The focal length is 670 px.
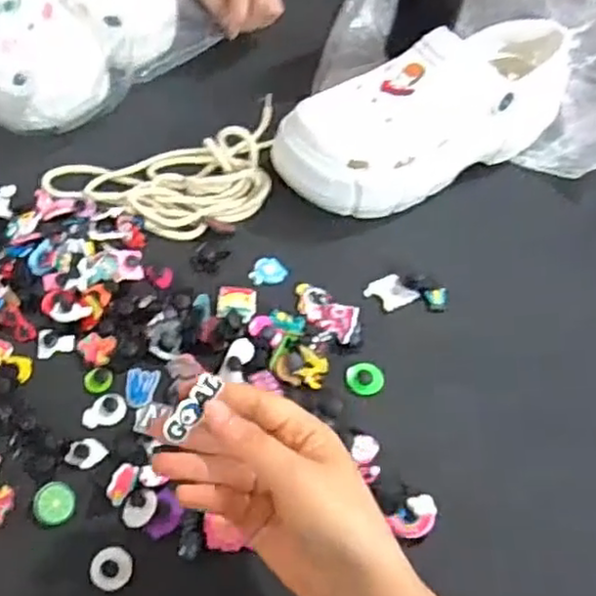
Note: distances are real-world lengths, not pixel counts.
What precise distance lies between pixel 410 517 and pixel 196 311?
206 millimetres

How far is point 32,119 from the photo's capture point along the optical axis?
572mm

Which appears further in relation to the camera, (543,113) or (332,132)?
(543,113)

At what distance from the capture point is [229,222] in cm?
55.9

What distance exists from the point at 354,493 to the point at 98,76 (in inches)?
17.90

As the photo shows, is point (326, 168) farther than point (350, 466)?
Yes

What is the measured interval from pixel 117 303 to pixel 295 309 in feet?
0.449

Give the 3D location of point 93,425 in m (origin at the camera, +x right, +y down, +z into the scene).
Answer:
(-0.143, 0.090, 0.445)

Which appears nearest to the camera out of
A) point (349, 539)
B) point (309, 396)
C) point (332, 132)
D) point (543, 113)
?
point (349, 539)

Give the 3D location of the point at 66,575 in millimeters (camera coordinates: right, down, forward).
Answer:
(-141, 171, 386)

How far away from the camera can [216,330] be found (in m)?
0.484

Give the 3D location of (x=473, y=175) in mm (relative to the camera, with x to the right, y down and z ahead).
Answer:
(150, -108, 633)

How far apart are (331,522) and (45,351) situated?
26.5cm

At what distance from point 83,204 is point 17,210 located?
5.8 cm

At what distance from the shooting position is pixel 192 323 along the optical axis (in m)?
0.497

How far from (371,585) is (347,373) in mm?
189

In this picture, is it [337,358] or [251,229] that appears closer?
[337,358]

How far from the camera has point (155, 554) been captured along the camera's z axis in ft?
1.313

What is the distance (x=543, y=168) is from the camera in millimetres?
626

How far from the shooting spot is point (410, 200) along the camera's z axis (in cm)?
57.1

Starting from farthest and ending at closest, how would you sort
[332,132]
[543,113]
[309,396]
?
1. [543,113]
2. [332,132]
3. [309,396]

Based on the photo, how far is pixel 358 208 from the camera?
563mm

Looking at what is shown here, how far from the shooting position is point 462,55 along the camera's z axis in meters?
0.545
